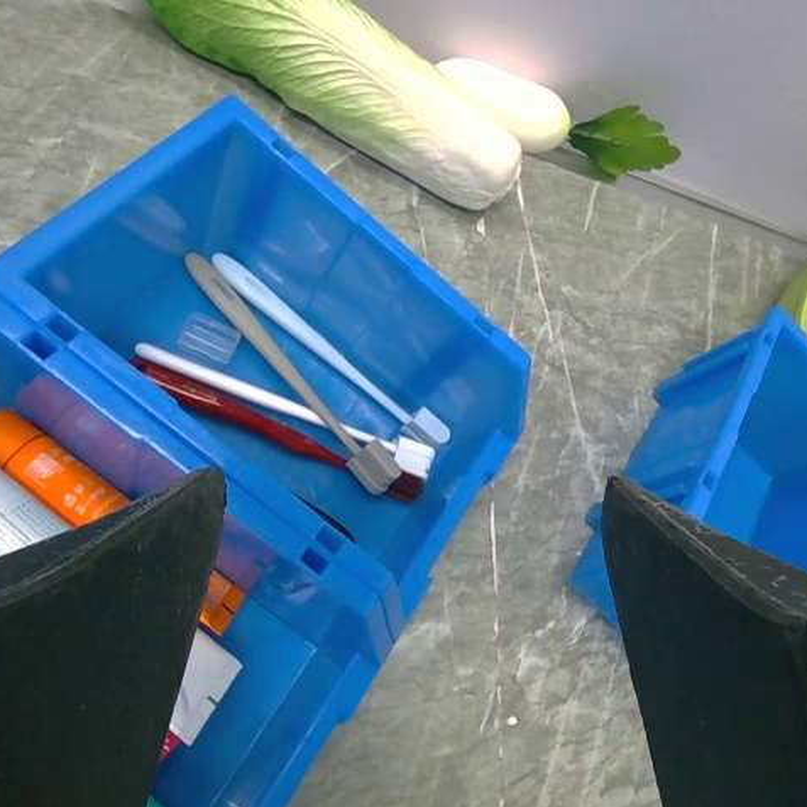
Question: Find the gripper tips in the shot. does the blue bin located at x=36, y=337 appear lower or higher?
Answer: higher

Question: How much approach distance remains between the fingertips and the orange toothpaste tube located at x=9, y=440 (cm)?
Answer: 10.0 centimeters

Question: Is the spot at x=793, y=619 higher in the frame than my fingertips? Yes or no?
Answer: no

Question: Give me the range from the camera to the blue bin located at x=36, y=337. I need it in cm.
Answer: 25.5 centimeters

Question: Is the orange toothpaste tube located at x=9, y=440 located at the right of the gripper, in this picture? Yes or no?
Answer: no

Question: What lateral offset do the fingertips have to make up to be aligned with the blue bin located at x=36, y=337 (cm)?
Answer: left 15.1 centimeters

